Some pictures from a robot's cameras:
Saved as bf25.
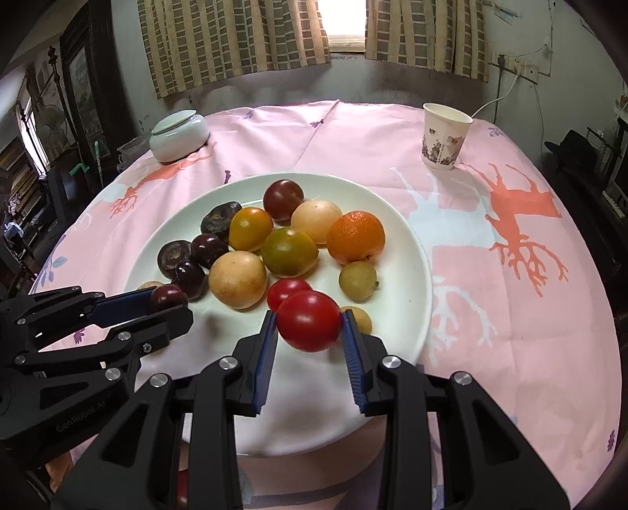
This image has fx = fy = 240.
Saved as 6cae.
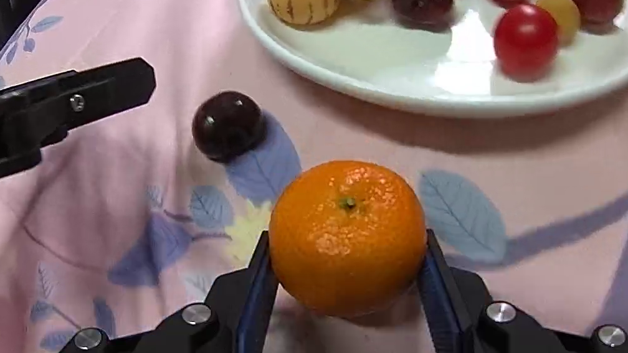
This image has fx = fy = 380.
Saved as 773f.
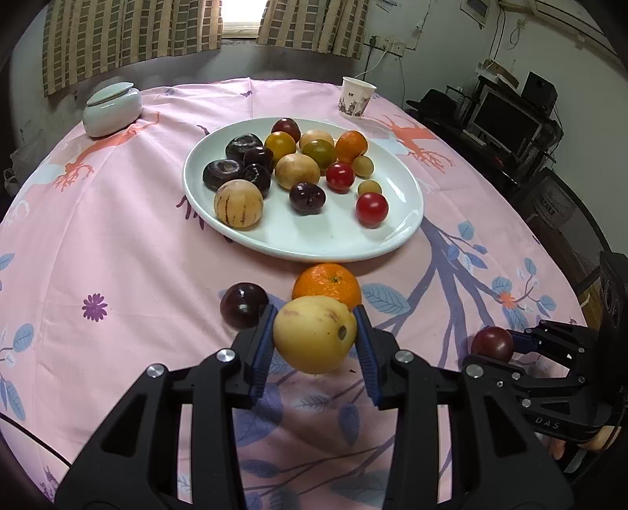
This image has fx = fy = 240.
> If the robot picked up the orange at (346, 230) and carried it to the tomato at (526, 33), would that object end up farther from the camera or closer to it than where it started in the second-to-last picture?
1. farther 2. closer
1. farther
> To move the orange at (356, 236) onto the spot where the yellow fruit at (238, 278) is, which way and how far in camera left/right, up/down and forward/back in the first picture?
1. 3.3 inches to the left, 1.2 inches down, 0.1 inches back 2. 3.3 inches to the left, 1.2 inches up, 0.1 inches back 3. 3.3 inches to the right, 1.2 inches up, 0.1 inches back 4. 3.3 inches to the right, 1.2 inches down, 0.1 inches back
1. 3.3 inches to the left, 1.2 inches down, 0.1 inches back
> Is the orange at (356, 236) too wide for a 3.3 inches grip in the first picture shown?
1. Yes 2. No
2. No
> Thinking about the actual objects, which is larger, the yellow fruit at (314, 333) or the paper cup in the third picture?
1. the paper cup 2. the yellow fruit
1. the paper cup
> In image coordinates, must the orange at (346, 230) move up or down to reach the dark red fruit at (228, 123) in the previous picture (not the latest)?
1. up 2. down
1. up
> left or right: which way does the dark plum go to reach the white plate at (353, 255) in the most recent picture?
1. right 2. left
1. right
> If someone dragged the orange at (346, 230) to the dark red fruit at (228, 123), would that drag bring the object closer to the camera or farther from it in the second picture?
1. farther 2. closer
1. farther
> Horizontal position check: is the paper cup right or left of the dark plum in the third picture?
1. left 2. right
2. right
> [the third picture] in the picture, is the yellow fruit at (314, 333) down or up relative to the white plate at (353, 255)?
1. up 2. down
2. down
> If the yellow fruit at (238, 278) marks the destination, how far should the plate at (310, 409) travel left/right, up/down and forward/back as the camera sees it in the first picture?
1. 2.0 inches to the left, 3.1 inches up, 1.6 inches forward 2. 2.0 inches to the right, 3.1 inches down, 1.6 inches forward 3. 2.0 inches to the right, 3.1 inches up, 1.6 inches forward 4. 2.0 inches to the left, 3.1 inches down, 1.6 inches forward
1. 2.0 inches to the left, 3.1 inches up, 1.6 inches forward
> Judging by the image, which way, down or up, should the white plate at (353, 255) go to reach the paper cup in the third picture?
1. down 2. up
2. up
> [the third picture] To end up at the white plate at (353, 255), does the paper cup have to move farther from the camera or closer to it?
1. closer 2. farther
1. closer
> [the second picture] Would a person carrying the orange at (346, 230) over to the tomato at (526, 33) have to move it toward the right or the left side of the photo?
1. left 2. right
2. right
